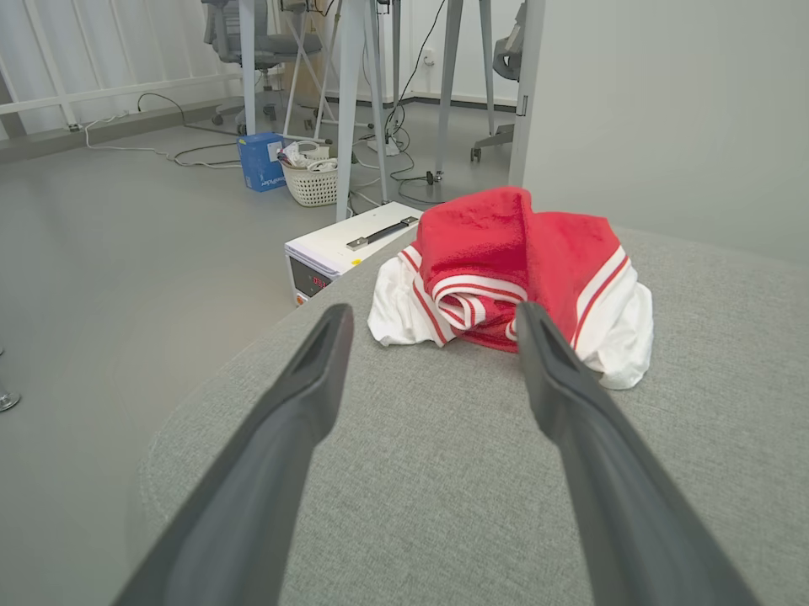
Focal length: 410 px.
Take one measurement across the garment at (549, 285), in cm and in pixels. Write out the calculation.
Actual span ≈ 21.5 cm
Edges: (397, 256), (651, 305)
Span in the image = √((651 - 397)² + (305 - 256)²) = 259 px
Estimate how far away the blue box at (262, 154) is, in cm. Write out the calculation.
Actual span ≈ 21.2 cm
Edges: (259, 133), (268, 189)
Span in the image = √((268 - 259)² + (189 - 133)²) = 57 px
Depth = focal length × actual span / span in the image = 410 × 21.2 / 57 = 152.5 cm
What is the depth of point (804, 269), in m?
0.386
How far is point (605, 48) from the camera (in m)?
0.613
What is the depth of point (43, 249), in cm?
128.2
